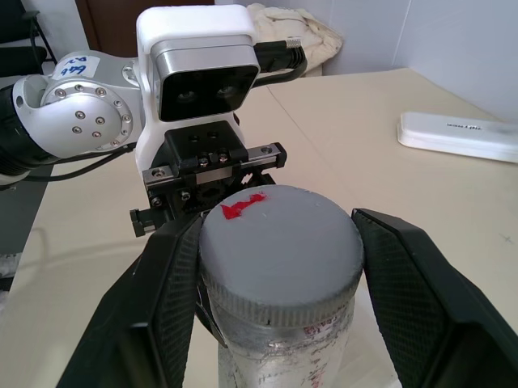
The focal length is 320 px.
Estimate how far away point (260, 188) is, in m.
0.111
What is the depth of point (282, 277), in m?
0.083
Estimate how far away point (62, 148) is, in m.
0.222
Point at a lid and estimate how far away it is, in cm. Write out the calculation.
Position in the image: (279, 243)
Opposite edges: (201, 255), (362, 255)
Apparent size = 362 - 201 = 161 px
True size: about 4.5 cm
Distance from the camera = focal length * true size / apparent size = 320 * 4.5 / 161 = 8.9 cm
